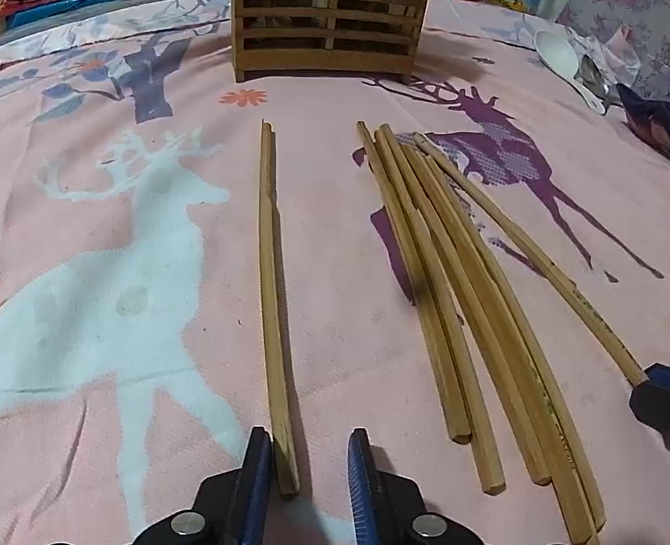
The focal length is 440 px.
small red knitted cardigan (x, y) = can't see any small red knitted cardigan
pixel column 309, row 79 camera depth (cm) = 30.4
pixel column 656, row 194 to pixel column 262, row 300 straight line (cm) = 31.7
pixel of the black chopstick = no black chopstick in view
distance camera to the green-printed chopstick seen at column 534, row 247 (cm) = 20.2
slatted wooden holder in frame = yep
